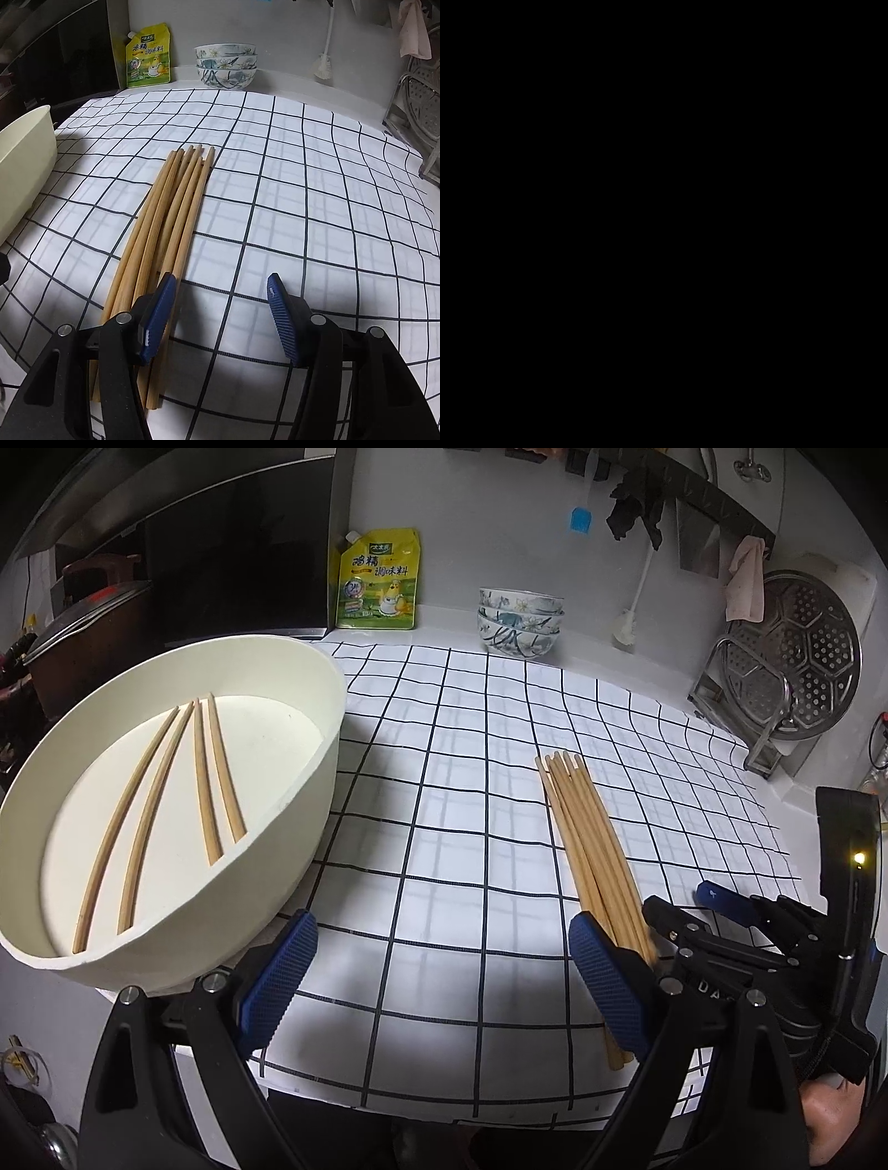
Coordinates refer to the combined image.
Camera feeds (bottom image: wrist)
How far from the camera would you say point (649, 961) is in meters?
0.164

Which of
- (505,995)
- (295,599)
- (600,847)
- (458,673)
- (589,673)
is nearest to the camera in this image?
(505,995)

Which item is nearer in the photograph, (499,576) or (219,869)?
(219,869)

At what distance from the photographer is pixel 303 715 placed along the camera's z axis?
0.239m

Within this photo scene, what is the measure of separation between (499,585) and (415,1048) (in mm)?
572

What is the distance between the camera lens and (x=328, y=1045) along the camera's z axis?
0.388 feet

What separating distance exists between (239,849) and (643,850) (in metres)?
0.254

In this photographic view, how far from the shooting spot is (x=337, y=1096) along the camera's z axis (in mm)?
102

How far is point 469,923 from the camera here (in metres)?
0.174

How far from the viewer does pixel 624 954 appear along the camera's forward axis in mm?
82

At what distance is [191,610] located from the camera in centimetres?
38.3

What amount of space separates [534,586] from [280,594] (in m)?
0.394

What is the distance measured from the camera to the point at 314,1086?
0.103 meters

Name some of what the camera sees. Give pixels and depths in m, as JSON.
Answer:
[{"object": "basin", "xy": [311, 804], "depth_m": 0.132}]

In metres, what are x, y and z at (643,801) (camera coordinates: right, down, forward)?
(0.178, -0.017, 0.266)

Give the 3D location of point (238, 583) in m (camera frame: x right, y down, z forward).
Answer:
(-0.323, -0.373, 0.365)

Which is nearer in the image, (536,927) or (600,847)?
(536,927)

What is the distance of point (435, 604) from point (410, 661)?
19.7 centimetres
